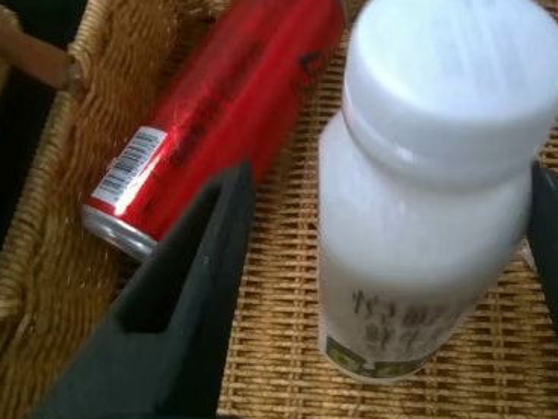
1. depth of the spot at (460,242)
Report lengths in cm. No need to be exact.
10 cm
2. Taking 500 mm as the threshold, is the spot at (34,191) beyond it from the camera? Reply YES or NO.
NO
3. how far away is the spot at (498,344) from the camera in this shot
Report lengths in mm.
204 mm
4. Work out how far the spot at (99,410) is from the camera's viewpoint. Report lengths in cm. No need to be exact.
7 cm
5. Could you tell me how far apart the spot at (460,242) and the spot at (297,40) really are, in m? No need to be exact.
0.16 m
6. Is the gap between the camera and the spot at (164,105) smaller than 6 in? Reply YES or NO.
NO
